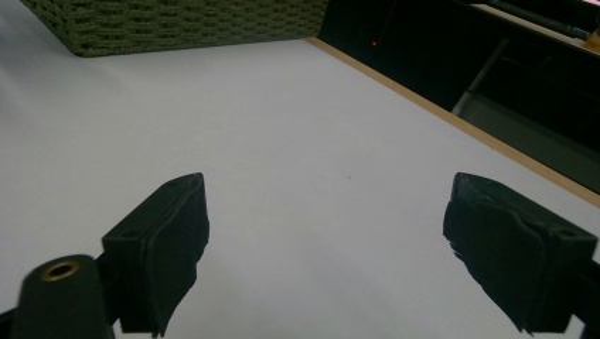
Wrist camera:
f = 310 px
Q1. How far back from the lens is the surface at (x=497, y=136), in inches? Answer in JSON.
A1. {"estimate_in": 60.7}

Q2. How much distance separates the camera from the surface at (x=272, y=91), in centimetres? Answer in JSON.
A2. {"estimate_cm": 35.0}

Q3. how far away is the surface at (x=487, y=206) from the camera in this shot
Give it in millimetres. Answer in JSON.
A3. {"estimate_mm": 79}

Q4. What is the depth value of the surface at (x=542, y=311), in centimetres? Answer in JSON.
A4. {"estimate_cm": 6.7}

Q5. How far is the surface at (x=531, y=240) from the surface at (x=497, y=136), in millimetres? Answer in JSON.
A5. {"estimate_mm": 1762}

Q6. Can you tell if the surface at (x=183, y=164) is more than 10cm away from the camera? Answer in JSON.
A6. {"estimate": true}

